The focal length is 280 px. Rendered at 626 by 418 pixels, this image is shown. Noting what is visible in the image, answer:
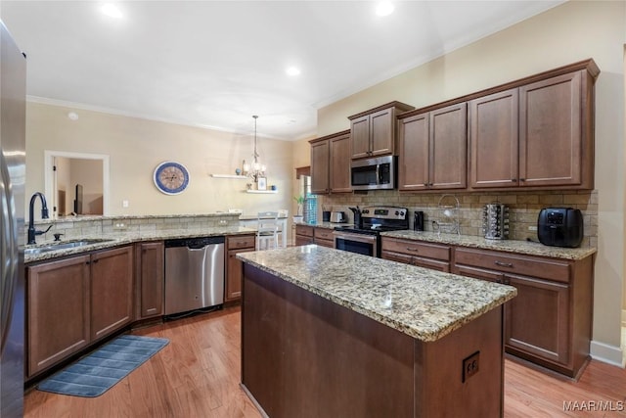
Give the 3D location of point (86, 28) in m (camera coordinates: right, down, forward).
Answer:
(-2.33, -1.85, 2.92)

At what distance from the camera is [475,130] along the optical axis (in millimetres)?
2779

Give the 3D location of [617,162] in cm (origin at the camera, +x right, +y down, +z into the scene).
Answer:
(238, -36, 221)

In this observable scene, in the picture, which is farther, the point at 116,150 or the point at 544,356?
the point at 116,150

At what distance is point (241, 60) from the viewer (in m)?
3.57

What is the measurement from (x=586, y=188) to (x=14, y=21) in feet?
17.6

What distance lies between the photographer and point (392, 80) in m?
3.97

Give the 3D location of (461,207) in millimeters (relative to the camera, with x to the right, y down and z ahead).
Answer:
(1680, -22, 3221)

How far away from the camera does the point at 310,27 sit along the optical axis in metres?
2.89

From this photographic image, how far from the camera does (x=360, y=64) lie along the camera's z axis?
12.1ft

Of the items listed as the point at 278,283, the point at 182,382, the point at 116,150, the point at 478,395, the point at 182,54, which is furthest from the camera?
the point at 116,150

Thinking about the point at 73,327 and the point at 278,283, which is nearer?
the point at 278,283

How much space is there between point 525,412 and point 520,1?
10.7 feet

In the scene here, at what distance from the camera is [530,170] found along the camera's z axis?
7.96 ft

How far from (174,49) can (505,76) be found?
3.62 metres

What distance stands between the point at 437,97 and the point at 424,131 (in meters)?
0.55

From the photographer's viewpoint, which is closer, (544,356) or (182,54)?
(544,356)

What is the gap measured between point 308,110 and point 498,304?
200 inches

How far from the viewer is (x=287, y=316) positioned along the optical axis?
4.92 feet

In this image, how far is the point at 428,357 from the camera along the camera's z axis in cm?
87

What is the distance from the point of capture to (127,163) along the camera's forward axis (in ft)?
18.3

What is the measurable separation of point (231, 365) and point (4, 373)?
60.0 inches

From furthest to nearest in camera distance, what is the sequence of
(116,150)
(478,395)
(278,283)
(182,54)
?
(116,150)
(182,54)
(278,283)
(478,395)
